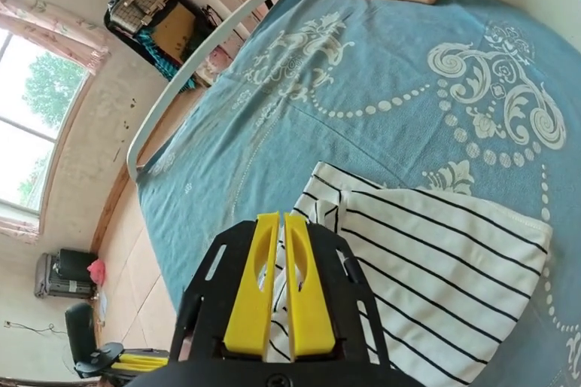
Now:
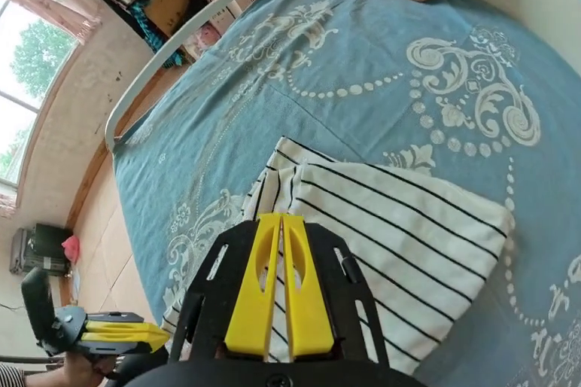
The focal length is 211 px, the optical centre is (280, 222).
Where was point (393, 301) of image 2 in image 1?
[444, 328]
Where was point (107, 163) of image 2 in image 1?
[129, 189]
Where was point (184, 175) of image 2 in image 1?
[213, 204]
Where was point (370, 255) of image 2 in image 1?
[421, 284]
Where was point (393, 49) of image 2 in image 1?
[414, 58]
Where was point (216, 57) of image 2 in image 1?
[232, 80]
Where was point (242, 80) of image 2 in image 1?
[264, 103]
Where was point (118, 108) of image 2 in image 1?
[139, 137]
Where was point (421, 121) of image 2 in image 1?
[455, 135]
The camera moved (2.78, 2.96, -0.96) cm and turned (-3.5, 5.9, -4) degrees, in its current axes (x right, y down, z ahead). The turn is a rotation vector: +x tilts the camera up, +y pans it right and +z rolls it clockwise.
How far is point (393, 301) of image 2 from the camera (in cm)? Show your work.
In image 1: (444, 328)
Lens distortion: too large to triangulate
Depth ≈ 22.7 cm
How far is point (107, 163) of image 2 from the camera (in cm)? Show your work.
In image 1: (129, 189)
Lens distortion: too large to triangulate
Depth ≈ 252.6 cm
